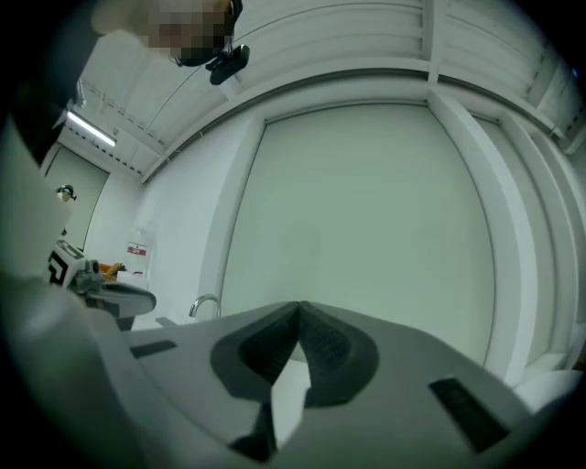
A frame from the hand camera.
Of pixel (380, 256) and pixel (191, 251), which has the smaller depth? pixel (380, 256)
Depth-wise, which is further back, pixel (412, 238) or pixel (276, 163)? pixel (276, 163)
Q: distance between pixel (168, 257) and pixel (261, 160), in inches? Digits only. 42.3
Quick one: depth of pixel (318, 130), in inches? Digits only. 37.6
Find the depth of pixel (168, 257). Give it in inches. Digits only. 33.1
